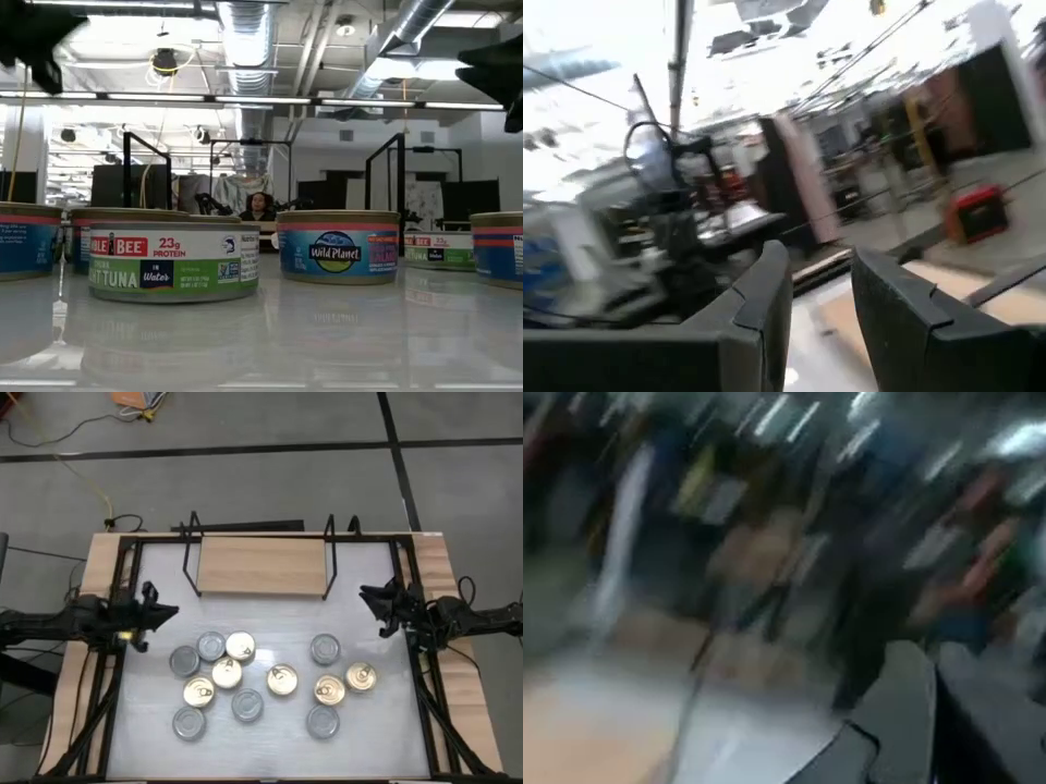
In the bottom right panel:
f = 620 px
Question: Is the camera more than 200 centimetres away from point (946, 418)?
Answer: yes

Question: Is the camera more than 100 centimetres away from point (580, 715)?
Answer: no

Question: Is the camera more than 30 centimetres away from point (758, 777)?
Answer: yes

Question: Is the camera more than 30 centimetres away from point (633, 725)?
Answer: yes

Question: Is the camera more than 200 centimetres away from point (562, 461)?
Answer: yes

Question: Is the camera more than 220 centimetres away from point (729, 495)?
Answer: yes

